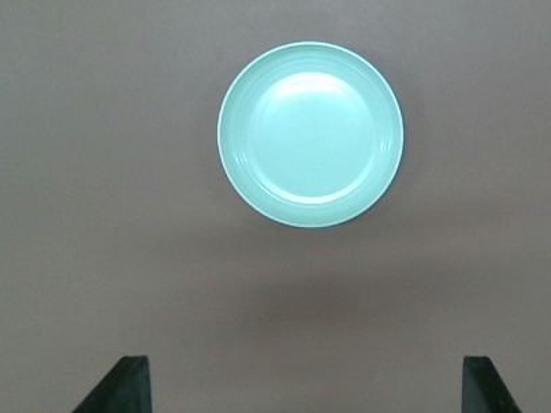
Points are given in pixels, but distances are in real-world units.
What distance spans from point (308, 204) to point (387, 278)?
0.415 feet

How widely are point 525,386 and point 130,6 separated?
2.051 ft

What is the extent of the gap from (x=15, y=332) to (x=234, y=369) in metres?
0.257

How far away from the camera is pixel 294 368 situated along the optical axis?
2.093ft

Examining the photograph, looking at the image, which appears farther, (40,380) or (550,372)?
(40,380)

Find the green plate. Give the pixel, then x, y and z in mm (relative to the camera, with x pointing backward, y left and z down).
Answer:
(309, 134), at (-576, -38, -79)

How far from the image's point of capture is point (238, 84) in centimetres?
55.9

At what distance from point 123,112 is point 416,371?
1.464ft

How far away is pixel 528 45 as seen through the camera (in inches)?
21.13

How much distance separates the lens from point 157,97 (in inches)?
23.30

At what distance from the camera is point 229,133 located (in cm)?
57.1

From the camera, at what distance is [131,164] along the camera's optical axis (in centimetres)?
61.0

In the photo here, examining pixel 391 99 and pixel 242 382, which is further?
pixel 242 382

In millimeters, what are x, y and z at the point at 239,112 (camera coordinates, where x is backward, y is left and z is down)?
(-571, 37, -101)

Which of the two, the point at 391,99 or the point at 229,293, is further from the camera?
the point at 229,293

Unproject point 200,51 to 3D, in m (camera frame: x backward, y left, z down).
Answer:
(-0.577, 0.081, -0.169)

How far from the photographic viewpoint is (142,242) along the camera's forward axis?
627mm

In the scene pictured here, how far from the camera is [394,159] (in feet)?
1.827
